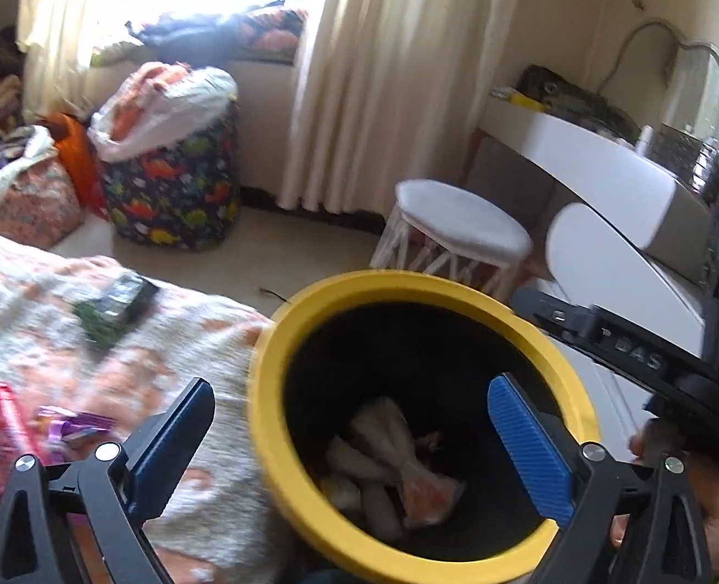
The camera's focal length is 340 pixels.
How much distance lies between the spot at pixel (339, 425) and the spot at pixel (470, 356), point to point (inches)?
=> I get 6.3 inches.
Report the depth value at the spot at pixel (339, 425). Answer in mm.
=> 354 millimeters or so.
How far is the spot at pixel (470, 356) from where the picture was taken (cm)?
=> Its depth is about 32.4 centimeters.
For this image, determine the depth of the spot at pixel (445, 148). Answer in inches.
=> The spot at pixel (445, 148) sits about 44.5 inches away.
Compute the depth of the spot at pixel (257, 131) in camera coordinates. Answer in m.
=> 1.157 meters from the camera.
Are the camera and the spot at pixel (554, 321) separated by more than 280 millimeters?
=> No
